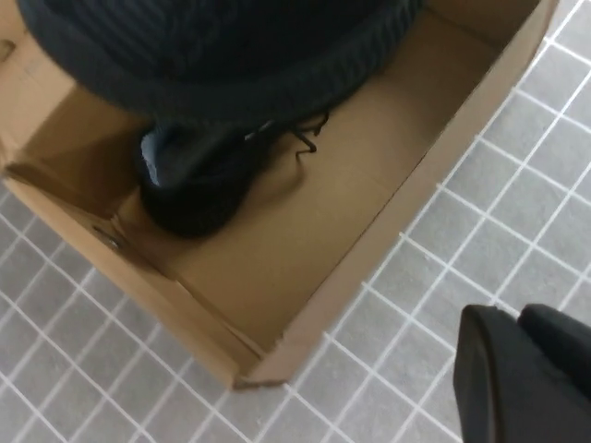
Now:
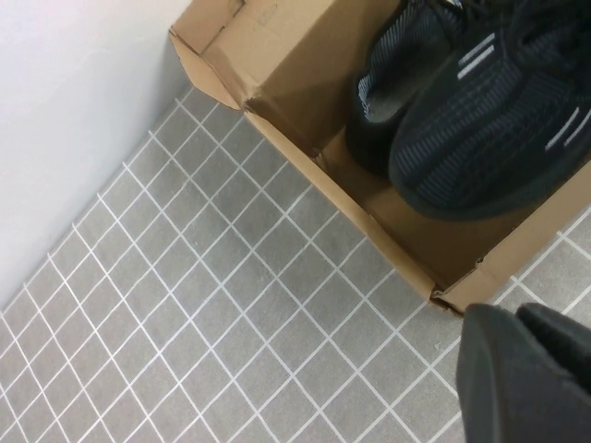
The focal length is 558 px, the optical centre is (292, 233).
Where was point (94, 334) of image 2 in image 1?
out of view
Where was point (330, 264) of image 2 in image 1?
[136, 341]
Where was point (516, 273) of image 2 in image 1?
[328, 329]
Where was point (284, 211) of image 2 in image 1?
[78, 284]
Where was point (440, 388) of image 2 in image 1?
out of view
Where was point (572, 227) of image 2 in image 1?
[376, 275]
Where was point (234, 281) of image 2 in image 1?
[23, 376]
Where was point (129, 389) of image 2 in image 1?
out of view
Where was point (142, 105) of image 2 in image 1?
out of view
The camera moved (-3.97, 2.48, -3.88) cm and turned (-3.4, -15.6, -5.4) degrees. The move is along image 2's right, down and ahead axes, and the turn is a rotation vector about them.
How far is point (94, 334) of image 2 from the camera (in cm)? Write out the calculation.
Same point in image 1: out of view, so can't triangulate
Depth by eye ≈ 62.6 cm
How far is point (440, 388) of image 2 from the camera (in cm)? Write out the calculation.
Same point in image 1: out of view, so can't triangulate
Depth by eye ≈ 45.1 cm
